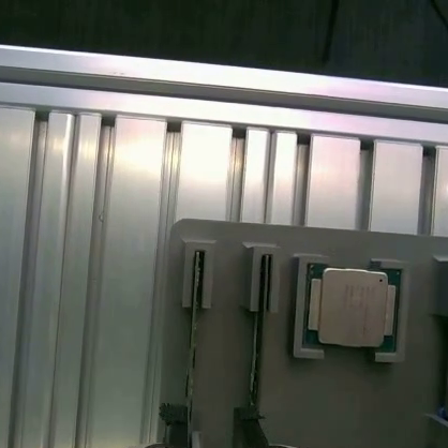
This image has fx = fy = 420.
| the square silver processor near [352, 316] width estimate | 1.5 inches. |
